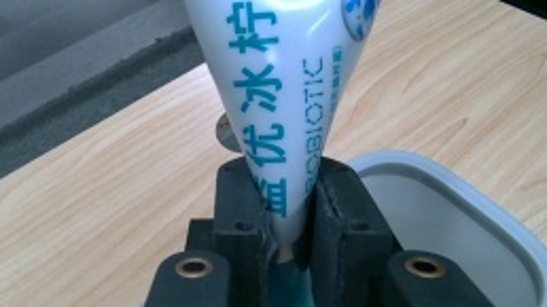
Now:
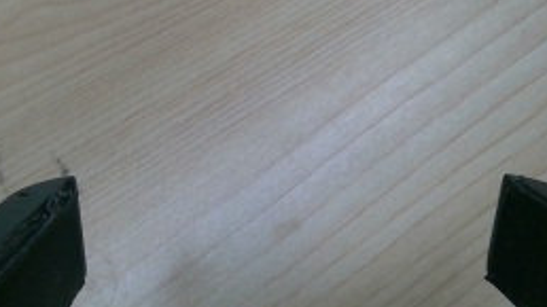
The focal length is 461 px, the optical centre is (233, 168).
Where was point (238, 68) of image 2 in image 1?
out of view
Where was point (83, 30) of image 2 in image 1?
out of view
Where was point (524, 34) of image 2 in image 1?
out of view
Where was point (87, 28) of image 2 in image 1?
out of view
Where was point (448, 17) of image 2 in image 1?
out of view
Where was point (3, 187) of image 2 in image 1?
out of view
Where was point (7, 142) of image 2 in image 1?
out of view
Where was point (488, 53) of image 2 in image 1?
out of view
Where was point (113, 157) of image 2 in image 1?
out of view
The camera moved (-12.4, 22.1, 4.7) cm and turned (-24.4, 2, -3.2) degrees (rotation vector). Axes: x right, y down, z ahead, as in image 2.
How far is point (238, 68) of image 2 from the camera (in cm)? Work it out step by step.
Match in image 1: out of view, so can't triangulate
Depth ≈ 16.5 cm
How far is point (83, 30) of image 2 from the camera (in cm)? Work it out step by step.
Match in image 1: out of view, so can't triangulate
Depth ≈ 17.2 cm
